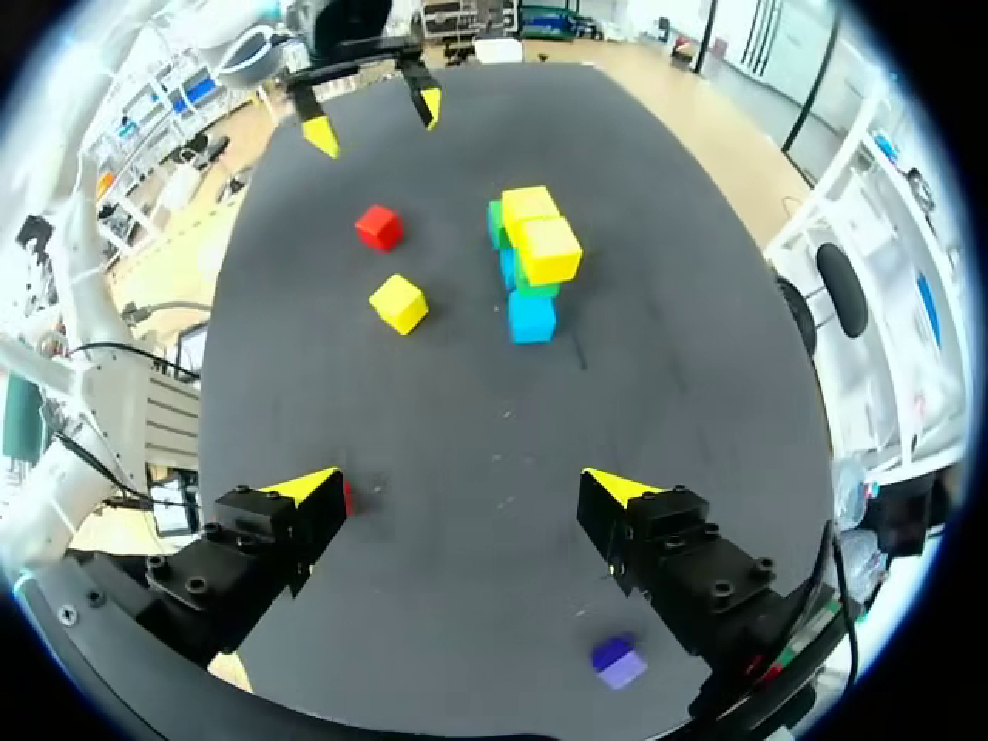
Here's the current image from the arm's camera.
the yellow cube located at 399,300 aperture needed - 41 mm
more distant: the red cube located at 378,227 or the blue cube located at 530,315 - The red cube
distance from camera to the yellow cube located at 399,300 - 242 mm
